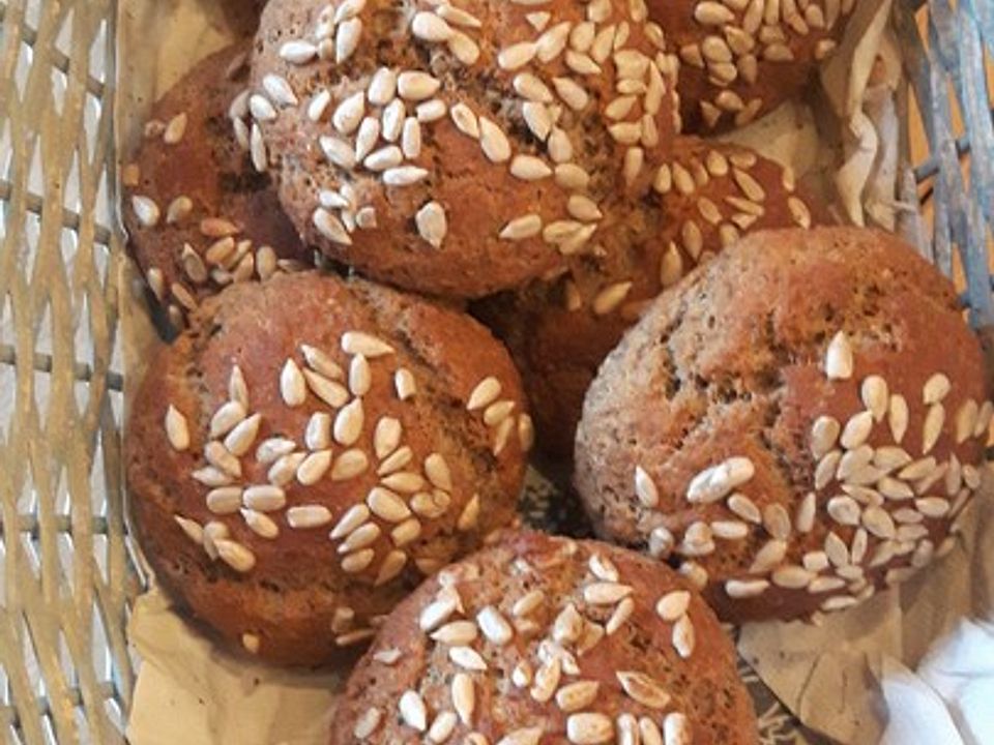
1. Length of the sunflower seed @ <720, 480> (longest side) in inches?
0.6 inches
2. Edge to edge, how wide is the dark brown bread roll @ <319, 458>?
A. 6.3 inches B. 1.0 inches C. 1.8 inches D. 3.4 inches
D
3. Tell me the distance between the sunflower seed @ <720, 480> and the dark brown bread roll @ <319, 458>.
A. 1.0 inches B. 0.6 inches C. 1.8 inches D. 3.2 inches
D
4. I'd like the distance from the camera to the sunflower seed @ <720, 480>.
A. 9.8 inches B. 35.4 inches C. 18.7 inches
C
